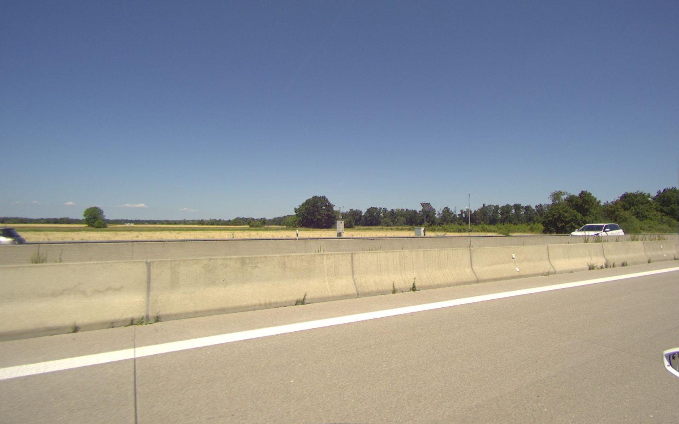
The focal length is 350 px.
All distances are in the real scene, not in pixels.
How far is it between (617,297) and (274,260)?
678 centimetres

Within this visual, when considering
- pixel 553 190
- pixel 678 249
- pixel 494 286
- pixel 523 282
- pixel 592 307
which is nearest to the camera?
pixel 592 307

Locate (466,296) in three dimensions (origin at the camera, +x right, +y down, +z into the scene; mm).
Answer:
(2370, 1506, 6655)

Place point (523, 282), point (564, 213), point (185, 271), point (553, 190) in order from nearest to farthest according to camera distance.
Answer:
point (185, 271) < point (523, 282) < point (564, 213) < point (553, 190)

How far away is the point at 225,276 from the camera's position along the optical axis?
18.2 feet

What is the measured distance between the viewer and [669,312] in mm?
5782

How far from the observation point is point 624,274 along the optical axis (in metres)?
9.86

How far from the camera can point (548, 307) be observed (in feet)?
19.6

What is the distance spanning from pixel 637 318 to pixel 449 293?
2.89 meters

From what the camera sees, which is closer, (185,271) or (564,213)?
(185,271)

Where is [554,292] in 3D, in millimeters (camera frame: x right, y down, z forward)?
(4401, 1554, 7215)

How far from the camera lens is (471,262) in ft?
28.6

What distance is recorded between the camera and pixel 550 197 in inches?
2800

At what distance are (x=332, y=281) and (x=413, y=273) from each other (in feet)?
6.66

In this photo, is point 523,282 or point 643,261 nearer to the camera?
point 523,282

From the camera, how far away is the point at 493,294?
6.95 meters

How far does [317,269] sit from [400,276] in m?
1.96

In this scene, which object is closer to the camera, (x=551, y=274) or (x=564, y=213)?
(x=551, y=274)

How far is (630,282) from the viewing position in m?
8.56

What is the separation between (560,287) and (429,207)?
28086 millimetres

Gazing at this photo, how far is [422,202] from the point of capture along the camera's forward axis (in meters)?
36.3

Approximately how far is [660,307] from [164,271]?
27.2 ft

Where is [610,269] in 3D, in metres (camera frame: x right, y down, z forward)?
(8.23, 1.63, 10.69)
